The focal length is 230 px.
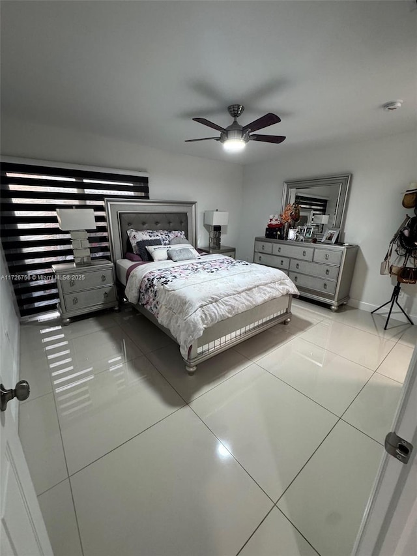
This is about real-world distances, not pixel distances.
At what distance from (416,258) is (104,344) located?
12.4 ft

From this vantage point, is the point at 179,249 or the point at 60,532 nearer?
the point at 60,532

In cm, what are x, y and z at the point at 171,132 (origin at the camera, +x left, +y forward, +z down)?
(47, 287, -183)

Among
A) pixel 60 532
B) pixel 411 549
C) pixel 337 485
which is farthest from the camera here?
pixel 337 485

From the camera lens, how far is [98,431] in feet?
5.03

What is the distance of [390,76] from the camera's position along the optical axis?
167 centimetres

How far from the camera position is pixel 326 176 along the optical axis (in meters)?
3.51

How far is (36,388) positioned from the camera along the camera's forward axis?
6.18 ft

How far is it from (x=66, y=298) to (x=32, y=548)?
8.28 ft

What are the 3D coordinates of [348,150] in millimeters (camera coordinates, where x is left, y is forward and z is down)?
(-2000, 3258, -1827)

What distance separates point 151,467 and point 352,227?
3.72m

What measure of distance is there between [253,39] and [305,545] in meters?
2.65

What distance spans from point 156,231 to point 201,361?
229 cm

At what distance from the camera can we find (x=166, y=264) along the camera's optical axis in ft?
9.59

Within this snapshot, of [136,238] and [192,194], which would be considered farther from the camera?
[192,194]

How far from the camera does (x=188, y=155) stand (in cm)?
398

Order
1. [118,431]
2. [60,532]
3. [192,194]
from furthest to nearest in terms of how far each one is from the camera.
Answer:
[192,194] > [118,431] > [60,532]

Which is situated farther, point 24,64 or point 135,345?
point 135,345

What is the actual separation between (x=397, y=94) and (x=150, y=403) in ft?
10.6

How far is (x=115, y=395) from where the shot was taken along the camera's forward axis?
182 centimetres

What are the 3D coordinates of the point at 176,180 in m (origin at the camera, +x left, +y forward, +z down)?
(0.56, 3.93, -1.68)

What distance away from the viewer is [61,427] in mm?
1562

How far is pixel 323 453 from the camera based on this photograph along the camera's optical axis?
55.7 inches
